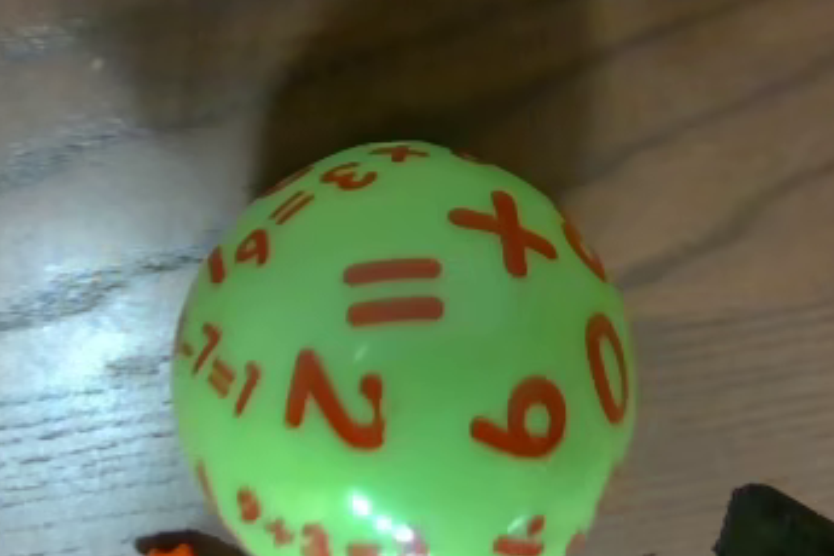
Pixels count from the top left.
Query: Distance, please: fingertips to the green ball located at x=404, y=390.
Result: 23 mm.
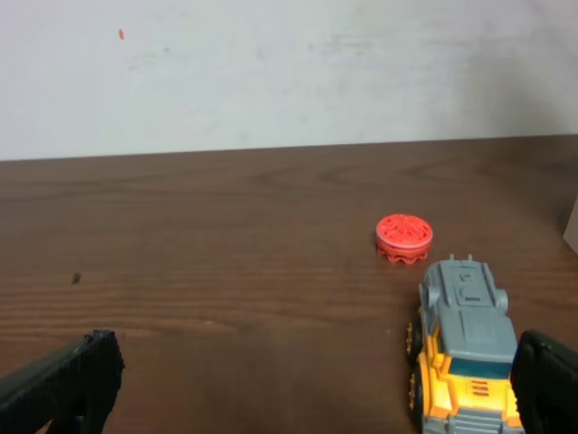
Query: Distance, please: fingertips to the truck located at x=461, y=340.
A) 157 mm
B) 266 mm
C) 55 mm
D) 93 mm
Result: A
